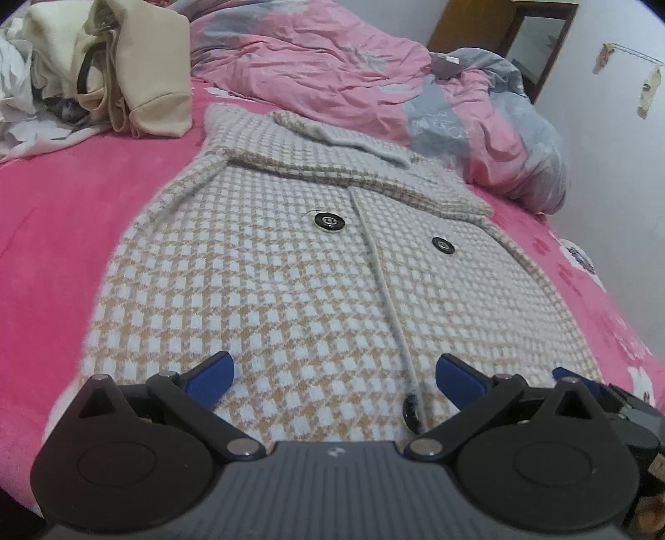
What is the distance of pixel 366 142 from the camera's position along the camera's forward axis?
44.0 cm

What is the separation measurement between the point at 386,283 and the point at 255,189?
15.6cm

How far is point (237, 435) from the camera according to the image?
6.6cm

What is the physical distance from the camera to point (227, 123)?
335 millimetres

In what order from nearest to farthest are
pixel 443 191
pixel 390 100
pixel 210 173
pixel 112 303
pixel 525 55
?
1. pixel 112 303
2. pixel 210 173
3. pixel 443 191
4. pixel 390 100
5. pixel 525 55

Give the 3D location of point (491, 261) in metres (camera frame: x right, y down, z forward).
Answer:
(0.192, -0.029, 0.344)

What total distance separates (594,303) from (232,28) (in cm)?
112.0

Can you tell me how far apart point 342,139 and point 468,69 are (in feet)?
2.11

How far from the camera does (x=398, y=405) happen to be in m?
0.15

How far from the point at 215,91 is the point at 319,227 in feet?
1.93

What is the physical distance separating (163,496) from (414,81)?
3.135ft

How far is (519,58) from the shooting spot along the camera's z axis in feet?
6.49

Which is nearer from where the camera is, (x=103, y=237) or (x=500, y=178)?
(x=103, y=237)

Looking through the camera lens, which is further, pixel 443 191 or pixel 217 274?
pixel 443 191

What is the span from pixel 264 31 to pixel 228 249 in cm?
81.6

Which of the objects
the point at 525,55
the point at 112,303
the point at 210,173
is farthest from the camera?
the point at 525,55

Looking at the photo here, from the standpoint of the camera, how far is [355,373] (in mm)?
158

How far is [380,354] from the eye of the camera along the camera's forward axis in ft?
0.57

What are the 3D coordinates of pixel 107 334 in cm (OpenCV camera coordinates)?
(-10.8, 2.4, 11.8)

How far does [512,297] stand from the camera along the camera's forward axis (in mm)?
288

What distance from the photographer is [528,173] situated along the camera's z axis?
0.63 meters

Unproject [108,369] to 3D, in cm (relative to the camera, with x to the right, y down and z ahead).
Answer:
(-10.2, 3.8, 10.9)

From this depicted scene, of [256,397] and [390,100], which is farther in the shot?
[390,100]
